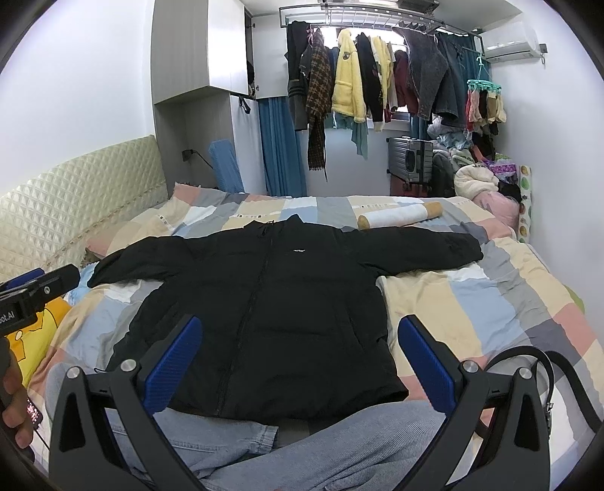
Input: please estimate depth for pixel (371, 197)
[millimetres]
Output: 1189
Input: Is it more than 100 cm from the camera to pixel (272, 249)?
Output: No
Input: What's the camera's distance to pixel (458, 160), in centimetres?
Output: 165.6
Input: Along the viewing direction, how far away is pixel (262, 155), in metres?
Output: 2.365
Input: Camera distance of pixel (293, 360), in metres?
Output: 0.347
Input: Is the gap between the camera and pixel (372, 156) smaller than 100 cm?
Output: No
